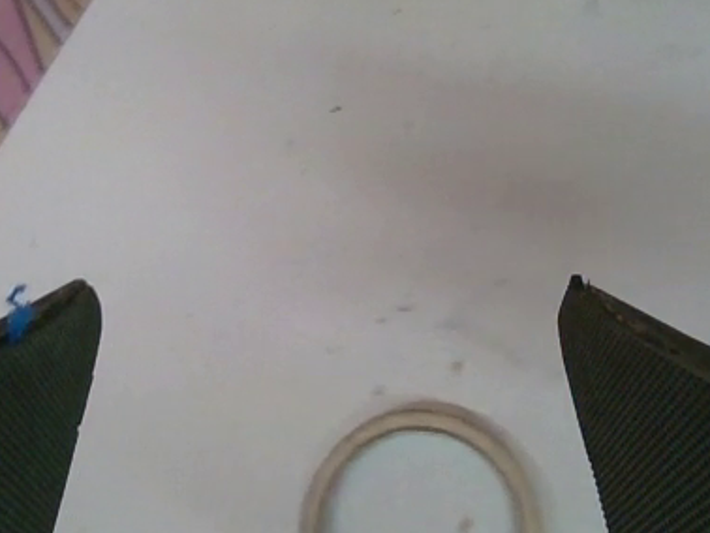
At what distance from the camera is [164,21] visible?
43.7 cm

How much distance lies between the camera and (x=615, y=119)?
0.34m

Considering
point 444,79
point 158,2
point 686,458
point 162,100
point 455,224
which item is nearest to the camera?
point 686,458

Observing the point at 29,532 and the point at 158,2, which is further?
the point at 158,2

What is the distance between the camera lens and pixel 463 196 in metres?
0.34

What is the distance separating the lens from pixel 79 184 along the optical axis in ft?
1.32

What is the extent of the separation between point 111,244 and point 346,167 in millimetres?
129

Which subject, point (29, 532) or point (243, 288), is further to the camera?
point (243, 288)

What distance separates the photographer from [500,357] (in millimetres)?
310

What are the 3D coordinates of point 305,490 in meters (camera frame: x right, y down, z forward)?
(-0.021, 0.091, 0.309)

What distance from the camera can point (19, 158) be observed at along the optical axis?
423 mm

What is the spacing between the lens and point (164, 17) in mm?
438

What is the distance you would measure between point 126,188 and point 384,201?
14.4 centimetres

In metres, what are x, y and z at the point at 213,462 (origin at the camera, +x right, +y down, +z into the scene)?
(-0.061, 0.084, 0.324)

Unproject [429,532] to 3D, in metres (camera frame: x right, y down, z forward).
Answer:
(0.028, 0.102, 0.292)

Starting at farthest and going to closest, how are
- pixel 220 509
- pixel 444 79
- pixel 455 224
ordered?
pixel 444 79 → pixel 455 224 → pixel 220 509

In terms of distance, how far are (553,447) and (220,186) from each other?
0.20m

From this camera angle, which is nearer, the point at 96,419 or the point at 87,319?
the point at 87,319

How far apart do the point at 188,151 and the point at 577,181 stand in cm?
20.1

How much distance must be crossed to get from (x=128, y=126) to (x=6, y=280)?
0.349ft

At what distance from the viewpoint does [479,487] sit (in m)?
0.29

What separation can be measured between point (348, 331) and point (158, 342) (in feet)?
0.31

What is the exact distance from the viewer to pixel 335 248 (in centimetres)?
34.9
